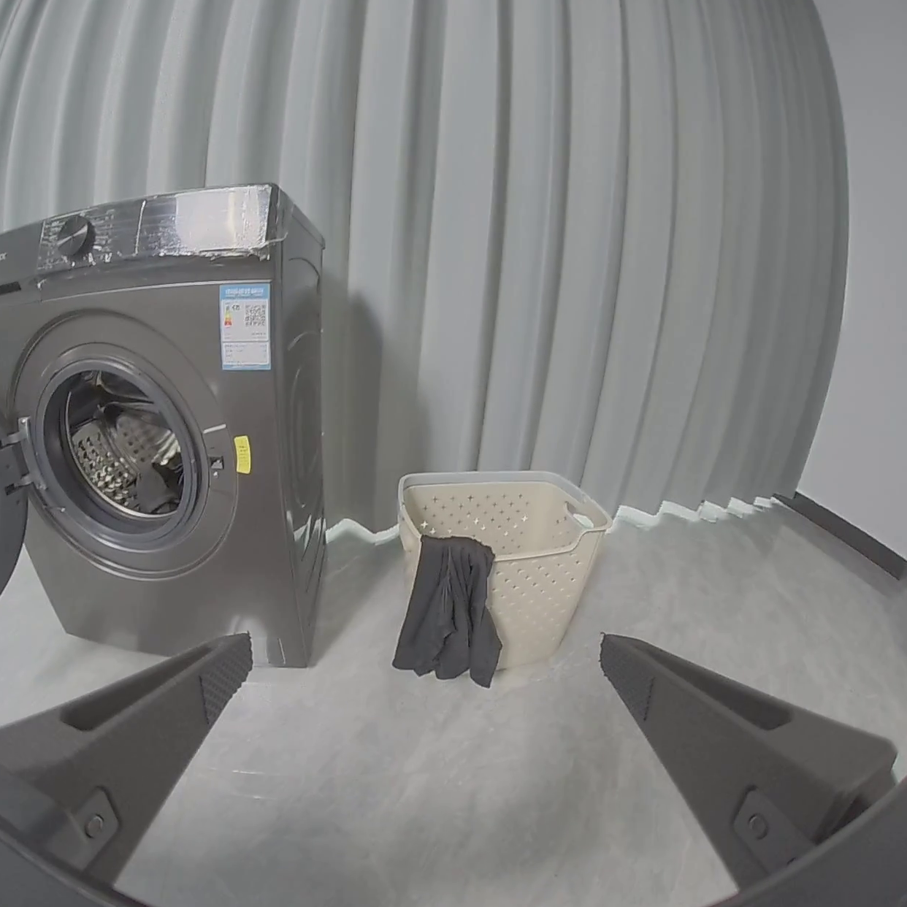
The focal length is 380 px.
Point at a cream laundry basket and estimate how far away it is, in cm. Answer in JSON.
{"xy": [541, 528], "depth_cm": 86.9}
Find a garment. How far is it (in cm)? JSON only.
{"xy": [448, 637], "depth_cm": 56.8}
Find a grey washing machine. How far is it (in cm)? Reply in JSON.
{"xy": [147, 337], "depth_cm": 44.5}
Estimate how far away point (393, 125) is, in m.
0.79
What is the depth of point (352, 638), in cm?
79.5
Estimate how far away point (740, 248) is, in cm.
96.4
